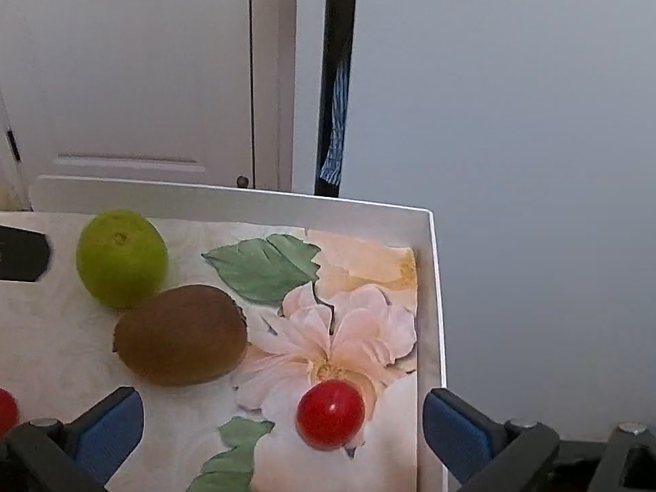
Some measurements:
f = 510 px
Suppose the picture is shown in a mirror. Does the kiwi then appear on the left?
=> no
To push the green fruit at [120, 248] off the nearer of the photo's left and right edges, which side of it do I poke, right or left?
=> right
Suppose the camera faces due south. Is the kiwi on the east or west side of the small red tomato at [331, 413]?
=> east
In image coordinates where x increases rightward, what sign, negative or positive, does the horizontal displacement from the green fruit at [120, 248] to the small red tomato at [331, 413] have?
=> positive
